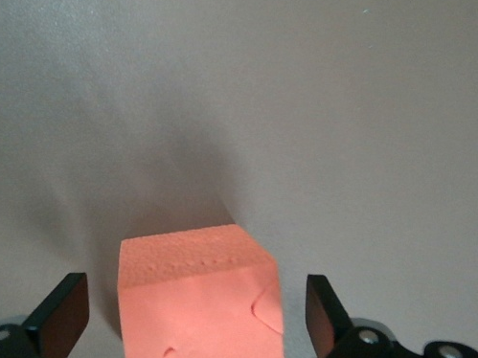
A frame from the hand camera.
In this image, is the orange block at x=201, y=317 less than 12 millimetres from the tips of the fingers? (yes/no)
No
